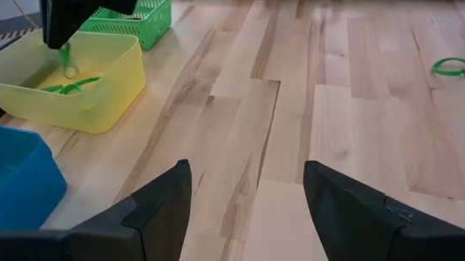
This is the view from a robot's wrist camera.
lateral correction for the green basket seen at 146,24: left
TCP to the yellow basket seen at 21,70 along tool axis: 29.0cm
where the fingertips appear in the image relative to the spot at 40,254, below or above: above
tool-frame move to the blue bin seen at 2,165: left: 25.6cm, down: 9.1cm and forward: 17.2cm
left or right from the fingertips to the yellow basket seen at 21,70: left
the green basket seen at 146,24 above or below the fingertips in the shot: above
